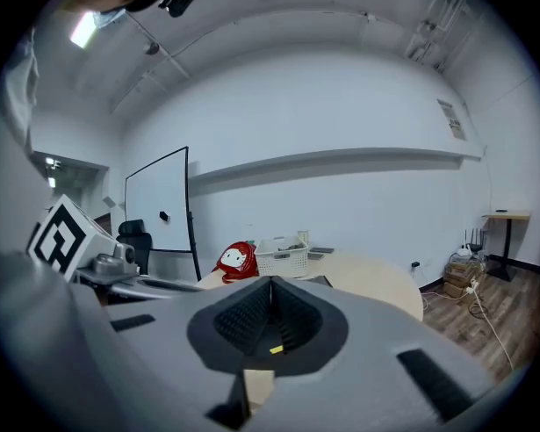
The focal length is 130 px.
Say the depth of the whiteboard seen at (155, 201). Roughly is fine.
41 inches.
Say the depth of the spot at pixel (240, 208). Roughly is fine.
46 inches.
How far does the spot at pixel (298, 196) lie from the point of view of this shot? Roughly is fine.
42 inches.
Find out if the spot at pixel (243, 127) is farther than 30 inches from the camera
True or false?
True.
What distance is the spot at pixel (211, 117) from the camera at? Roughly is fine.
42 inches.
What depth does the camera see the spot at pixel (224, 110) at? Roughly is fine.
40 inches.
